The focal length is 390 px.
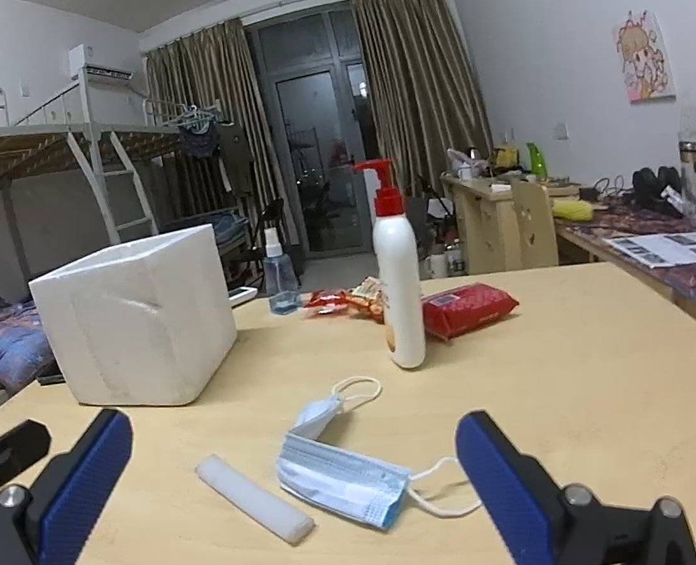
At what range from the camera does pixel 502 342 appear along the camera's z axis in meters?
0.393

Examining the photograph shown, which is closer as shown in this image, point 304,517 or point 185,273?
point 304,517

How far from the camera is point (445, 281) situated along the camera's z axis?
0.607 meters

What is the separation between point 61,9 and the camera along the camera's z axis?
219.7 cm

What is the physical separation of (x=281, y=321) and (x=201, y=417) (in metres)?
0.235

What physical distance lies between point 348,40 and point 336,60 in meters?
0.256

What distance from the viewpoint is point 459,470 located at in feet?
0.773

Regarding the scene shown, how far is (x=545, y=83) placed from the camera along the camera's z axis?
5.995ft

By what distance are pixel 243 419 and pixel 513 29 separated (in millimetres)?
2730

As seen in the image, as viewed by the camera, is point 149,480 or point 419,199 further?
point 419,199

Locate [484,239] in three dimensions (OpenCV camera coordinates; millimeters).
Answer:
(722, -226, 1968)

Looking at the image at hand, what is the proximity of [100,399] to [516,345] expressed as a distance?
463 millimetres

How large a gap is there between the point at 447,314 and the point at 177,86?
426.4cm

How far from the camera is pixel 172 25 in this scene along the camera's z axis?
3.356 meters

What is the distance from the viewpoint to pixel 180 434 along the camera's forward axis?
31.1 centimetres

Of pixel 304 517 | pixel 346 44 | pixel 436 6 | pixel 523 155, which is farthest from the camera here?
pixel 346 44

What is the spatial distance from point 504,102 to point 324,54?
1904 millimetres

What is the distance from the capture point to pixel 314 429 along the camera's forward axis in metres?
0.269

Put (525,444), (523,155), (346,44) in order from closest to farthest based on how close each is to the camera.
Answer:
(525,444)
(523,155)
(346,44)

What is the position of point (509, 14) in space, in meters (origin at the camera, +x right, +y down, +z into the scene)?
(1.126, -1.743, 1.949)

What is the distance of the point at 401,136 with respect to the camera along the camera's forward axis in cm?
348.7

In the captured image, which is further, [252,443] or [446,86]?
[446,86]

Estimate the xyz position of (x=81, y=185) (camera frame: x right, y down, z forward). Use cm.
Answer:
(-220.2, -85.2, 264.2)
